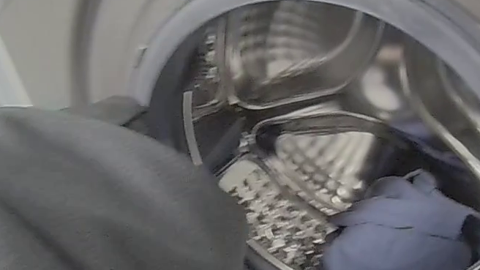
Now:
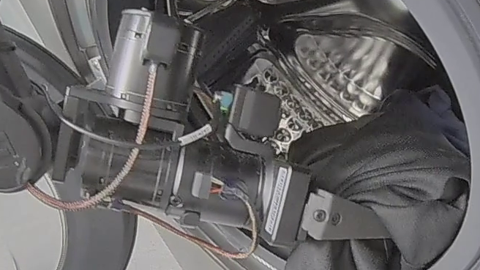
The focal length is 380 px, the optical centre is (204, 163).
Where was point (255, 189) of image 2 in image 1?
moved
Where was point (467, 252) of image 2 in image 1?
out of view
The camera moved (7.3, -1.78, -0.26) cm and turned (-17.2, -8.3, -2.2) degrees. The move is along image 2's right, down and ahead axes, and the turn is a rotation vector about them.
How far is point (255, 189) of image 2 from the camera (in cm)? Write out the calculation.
In image 1: it moved, so can't triangulate
Estimated depth: about 23.0 cm
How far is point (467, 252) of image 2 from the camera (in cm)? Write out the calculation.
In image 1: out of view, so can't triangulate
Estimated depth: about 16.3 cm
